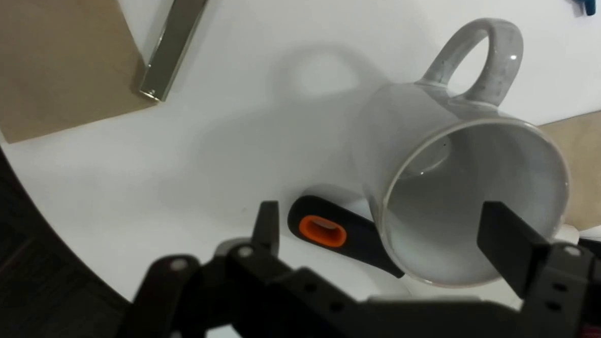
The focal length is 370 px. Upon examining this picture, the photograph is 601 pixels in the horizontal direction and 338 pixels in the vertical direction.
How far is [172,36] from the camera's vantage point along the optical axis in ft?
0.79

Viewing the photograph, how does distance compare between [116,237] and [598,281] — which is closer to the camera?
[598,281]

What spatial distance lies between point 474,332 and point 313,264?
25.2cm

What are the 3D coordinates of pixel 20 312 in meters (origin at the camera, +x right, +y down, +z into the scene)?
(-0.924, 0.474, 1.247)

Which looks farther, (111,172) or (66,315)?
(66,315)

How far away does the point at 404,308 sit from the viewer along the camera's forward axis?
0.304 ft

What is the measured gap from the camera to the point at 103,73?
0.852ft

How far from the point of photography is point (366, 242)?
0.29 m

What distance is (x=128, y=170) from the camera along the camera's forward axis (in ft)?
0.95

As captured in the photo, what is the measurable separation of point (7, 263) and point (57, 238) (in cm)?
19.4

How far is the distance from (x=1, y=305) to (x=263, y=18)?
1.47m

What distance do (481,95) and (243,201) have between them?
0.639ft

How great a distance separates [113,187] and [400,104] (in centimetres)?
22.4

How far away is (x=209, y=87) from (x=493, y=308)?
0.23 meters

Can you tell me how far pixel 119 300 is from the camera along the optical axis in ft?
4.04

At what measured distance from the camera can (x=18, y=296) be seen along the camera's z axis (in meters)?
1.22

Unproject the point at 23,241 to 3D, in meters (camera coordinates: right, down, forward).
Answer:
(-0.829, 0.218, 1.134)

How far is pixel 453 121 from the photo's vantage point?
0.527 feet

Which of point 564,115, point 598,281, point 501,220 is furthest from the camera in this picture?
point 564,115

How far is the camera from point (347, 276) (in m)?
0.34

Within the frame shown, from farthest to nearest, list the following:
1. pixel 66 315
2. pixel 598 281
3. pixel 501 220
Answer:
pixel 66 315, pixel 501 220, pixel 598 281

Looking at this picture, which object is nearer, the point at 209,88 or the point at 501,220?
the point at 501,220

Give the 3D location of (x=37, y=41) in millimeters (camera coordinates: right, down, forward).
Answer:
(-172, -83, 250)
